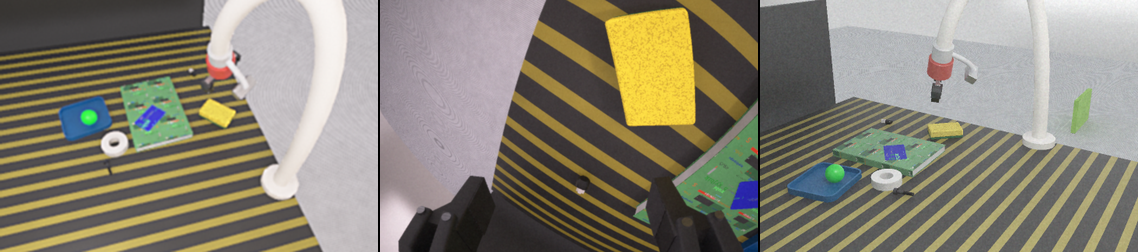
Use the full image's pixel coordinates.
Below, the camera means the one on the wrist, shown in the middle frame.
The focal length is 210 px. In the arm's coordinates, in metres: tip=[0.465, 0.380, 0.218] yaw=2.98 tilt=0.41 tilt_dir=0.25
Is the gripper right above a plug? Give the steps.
Plug: pixel (582, 183)
Going straight down, the gripper lands at: (624, 88)
Gap right in the image ≈ -0.039 m
Gap up in the image ≈ -0.144 m
Image right, in the arm's axes = (cos(yaw), sin(yaw)) = (cos(2.98), sin(2.98)) = (-0.987, 0.161)
Image up, in the arm's axes = (-sin(yaw), cos(yaw)) = (-0.161, -0.987)
Move = gap right · image right + gap up · image up = -0.039 · (-0.987, 0.161) + (-0.144) · (-0.161, -0.987) = (0.062, 0.136) m
New position = tip + move = (0.465, 0.380) + (0.062, 0.136) = (0.527, 0.516) m
Length of the move = √(0.062² + 0.136²) = 0.149 m
Lined up (within 0.02 m)? 0.149 ≥ 0.02, so no
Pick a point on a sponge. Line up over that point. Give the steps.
Sponge: pixel (654, 66)
Going straight down, the gripper lands at: (624, 88)
Gap right in the image ≈ 0.026 m
Gap up in the image ≈ 0.035 m
Image right, in the arm's axes = (cos(yaw), sin(yaw)) = (cos(2.98), sin(2.98)) = (-0.987, 0.161)
Image up, in the arm's axes = (-sin(yaw), cos(yaw)) = (-0.161, -0.987)
Move = gap right · image right + gap up · image up = 0.026 · (-0.987, 0.161) + 0.035 · (-0.161, -0.987) = (-0.031, -0.030) m
New position = tip + move = (0.465, 0.380) + (-0.031, -0.030) = (0.434, 0.350) m
Length of the move = √((-0.031)² + (-0.030)²) = 0.043 m
Lined up to begin with (within 0.02 m)? 0.043 ≥ 0.02, so no
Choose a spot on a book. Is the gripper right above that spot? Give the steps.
Book: pixel (756, 156)
Going straight down, the gripper lands at: (624, 88)
Gap right in the image ≈ 0.146 m
Gap up in the image ≈ -0.036 m
Image right, in the arm's axes = (cos(yaw), sin(yaw)) = (cos(2.98), sin(2.98)) = (-0.987, 0.161)
Image up, in the arm's axes = (-sin(yaw), cos(yaw)) = (-0.161, -0.987)
Move = gap right · image right + gap up · image up = 0.146 · (-0.987, 0.161) + (-0.036) · (-0.161, -0.987) = (-0.138, 0.059) m
New position = tip + move = (0.465, 0.380) + (-0.138, 0.059) = (0.327, 0.439) m
Length of the move = √((-0.138)² + 0.059²) = 0.150 m
Lined up (within 0.02 m)? 0.150 ≥ 0.02, so no
